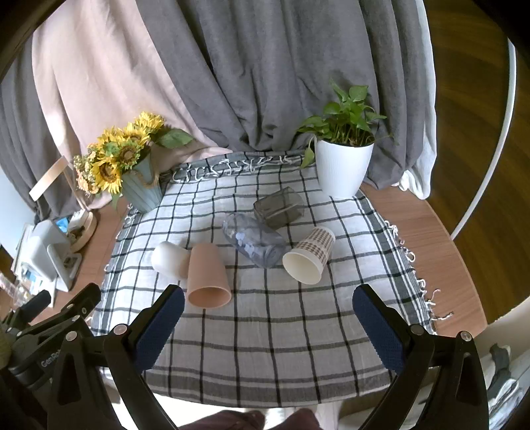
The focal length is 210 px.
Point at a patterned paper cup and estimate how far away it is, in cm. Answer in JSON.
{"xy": [306, 260], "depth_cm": 30.9}
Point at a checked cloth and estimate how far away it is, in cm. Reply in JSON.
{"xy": [288, 342], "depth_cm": 28.1}
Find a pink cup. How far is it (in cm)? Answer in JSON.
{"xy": [207, 275], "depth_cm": 30.4}
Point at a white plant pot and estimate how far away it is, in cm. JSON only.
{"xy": [341, 166], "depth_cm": 40.4}
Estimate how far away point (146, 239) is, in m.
0.46
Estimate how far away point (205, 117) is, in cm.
52.9
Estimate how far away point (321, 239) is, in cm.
33.9
